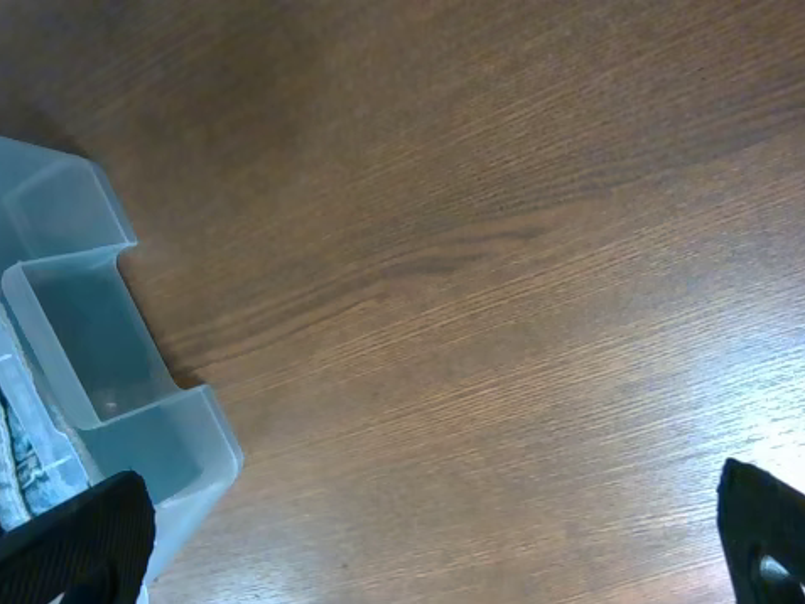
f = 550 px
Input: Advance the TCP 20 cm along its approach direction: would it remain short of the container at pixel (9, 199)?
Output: Yes.
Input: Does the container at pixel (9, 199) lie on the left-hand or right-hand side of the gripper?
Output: Left, no doubt.
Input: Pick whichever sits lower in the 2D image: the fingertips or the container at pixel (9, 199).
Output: The fingertips are lower in the 2D image.
